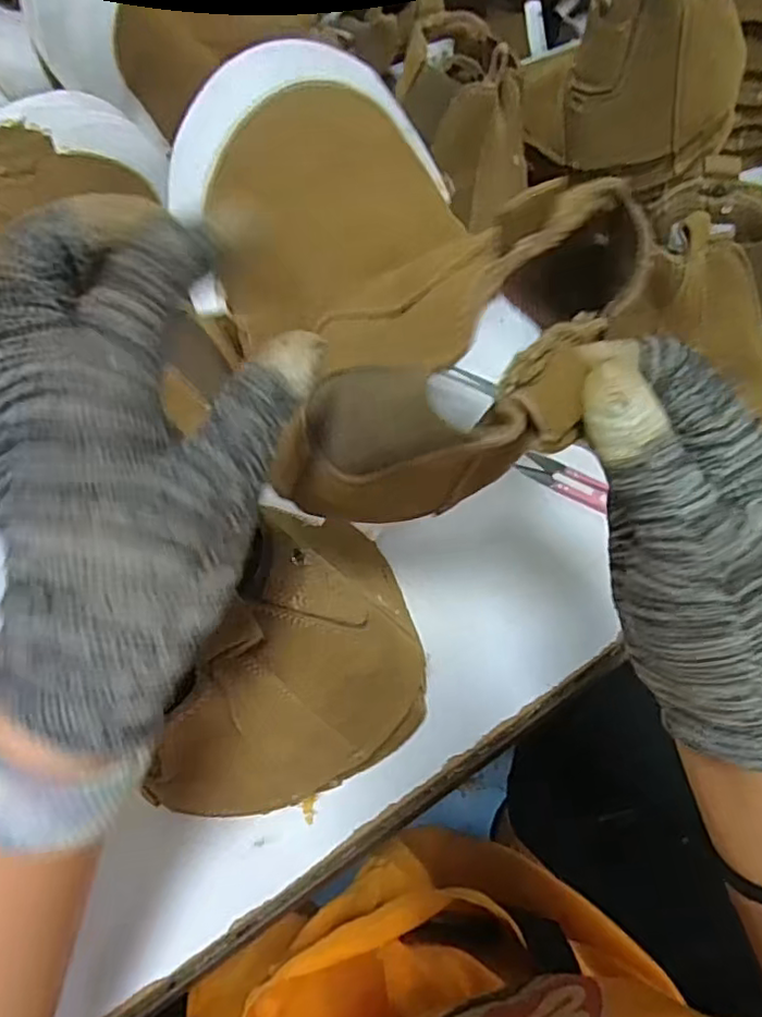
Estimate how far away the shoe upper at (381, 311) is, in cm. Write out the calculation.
Edge pixels: (169, 203), (638, 206)
True span ~ 20.0 cm
Span in the image = sqrt((638 - 169)**2 + (206 - 203)**2) = 469 px
Focal length ~ 670 px
Depth = focal length * true span / span in the image = 670 * 20.0 / 469 = 28.6 cm
